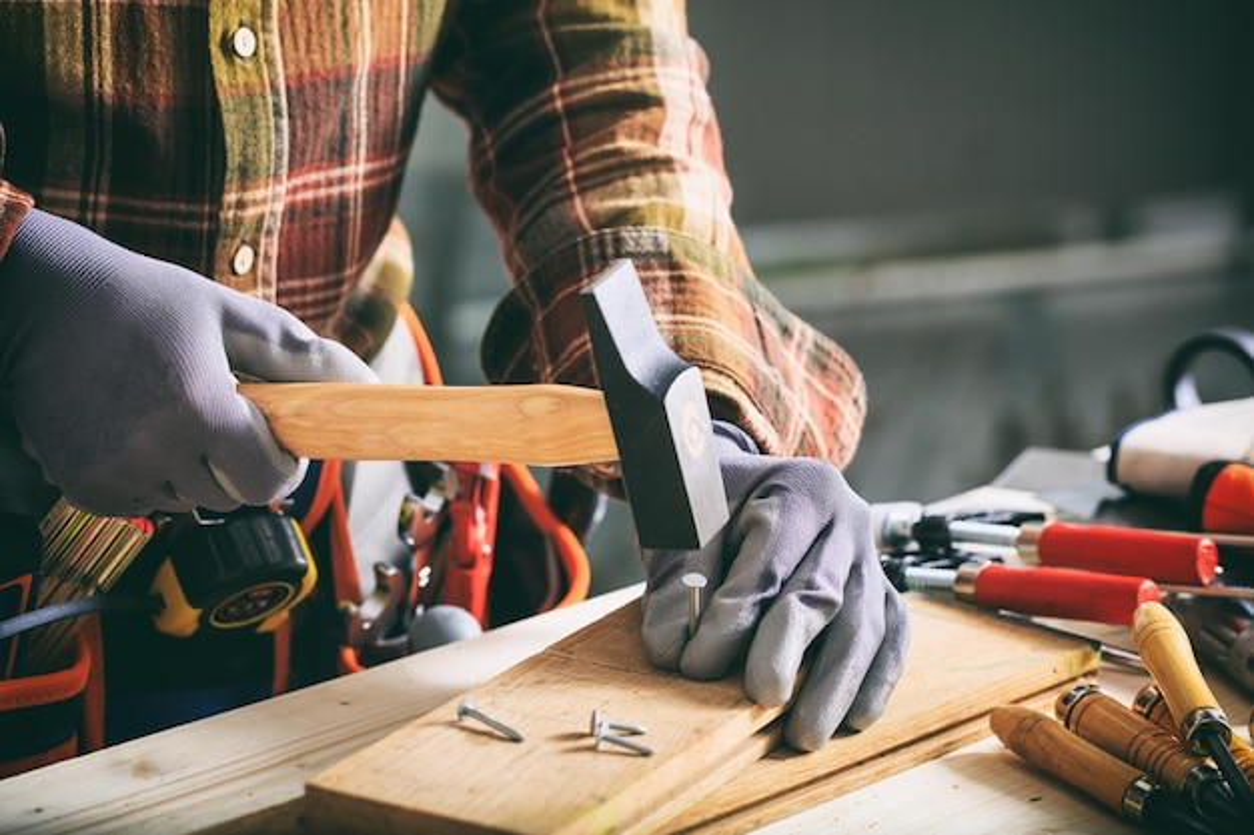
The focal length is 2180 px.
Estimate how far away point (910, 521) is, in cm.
106.2
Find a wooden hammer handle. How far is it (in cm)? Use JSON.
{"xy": [439, 423], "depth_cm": 85.3}
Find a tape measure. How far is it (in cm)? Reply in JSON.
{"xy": [233, 573], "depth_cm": 100.9}
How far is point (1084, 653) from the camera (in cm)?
92.7
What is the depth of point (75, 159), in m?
0.995
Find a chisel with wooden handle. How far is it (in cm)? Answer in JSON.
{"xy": [1150, 751], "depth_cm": 81.7}
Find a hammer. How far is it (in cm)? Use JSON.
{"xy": [543, 421], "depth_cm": 84.1}
